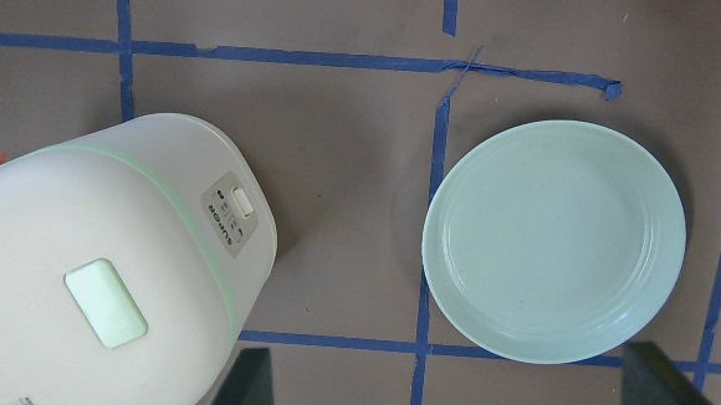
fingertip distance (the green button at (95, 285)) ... 20.2cm
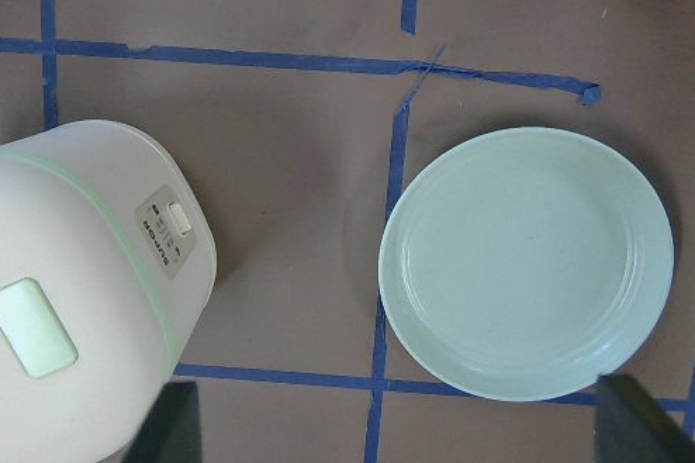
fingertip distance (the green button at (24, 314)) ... 20.2cm
